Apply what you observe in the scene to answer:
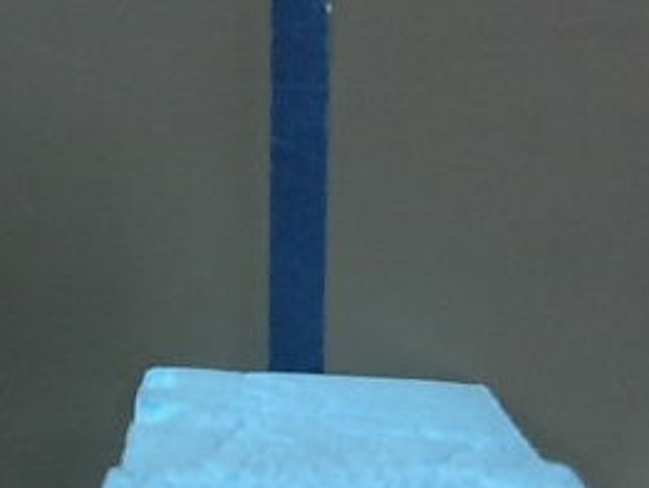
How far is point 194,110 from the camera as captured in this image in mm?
198

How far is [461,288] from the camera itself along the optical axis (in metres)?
0.206

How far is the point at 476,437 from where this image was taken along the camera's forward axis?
0.596 feet

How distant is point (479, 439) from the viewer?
181 millimetres

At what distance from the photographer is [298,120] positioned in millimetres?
199

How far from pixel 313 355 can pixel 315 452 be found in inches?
1.51

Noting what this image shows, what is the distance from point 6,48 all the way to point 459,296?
0.090 meters

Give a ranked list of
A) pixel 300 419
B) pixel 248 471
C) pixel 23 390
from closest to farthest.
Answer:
pixel 248 471 → pixel 300 419 → pixel 23 390

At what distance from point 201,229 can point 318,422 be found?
4.2 centimetres

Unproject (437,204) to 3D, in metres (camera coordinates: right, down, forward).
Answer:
(0.020, -0.007, 0.203)

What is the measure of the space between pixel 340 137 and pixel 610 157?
0.047 m

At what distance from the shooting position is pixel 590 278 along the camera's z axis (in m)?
0.207

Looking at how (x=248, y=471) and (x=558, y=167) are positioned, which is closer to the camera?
(x=248, y=471)

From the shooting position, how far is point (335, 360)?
206 mm

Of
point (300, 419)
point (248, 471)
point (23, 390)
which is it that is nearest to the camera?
point (248, 471)

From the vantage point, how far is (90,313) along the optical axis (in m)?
0.202

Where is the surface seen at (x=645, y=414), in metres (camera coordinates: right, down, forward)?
(0.058, 0.031, 0.211)

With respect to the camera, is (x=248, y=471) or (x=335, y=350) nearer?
(x=248, y=471)

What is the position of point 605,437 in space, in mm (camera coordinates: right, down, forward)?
(51, 35, 212)

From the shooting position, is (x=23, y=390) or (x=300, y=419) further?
(x=23, y=390)

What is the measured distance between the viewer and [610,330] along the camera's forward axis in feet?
0.684

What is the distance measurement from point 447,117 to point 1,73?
3.03 inches

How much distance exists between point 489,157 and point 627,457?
0.061 meters
